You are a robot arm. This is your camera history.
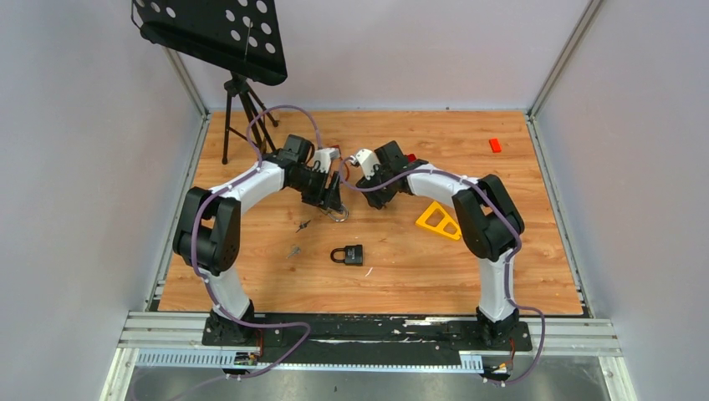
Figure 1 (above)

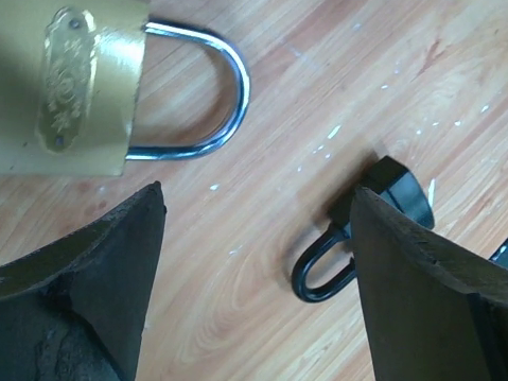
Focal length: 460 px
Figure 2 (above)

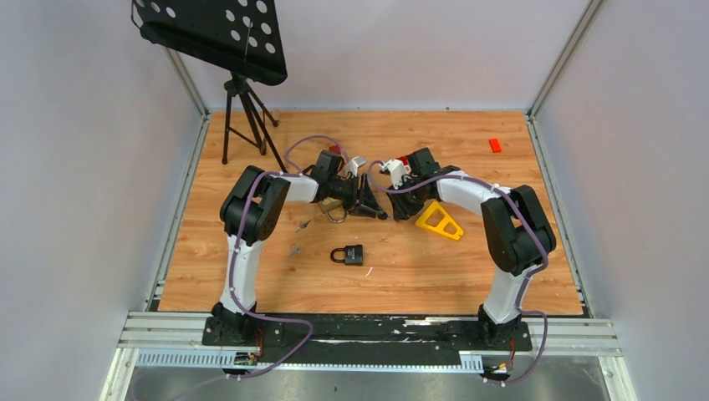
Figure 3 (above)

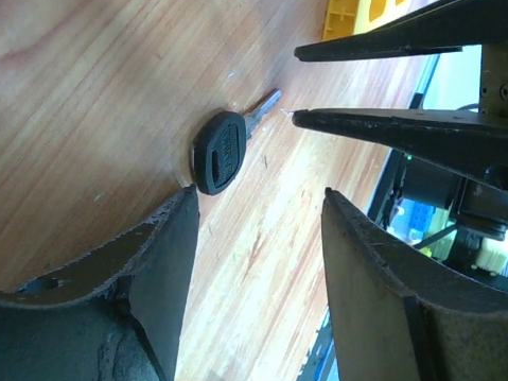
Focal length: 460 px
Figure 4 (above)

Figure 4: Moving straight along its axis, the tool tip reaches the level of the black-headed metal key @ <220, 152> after 1.4 cm.
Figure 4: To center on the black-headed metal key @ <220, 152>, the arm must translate left.
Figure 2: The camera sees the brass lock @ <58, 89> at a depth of 15.1 cm.
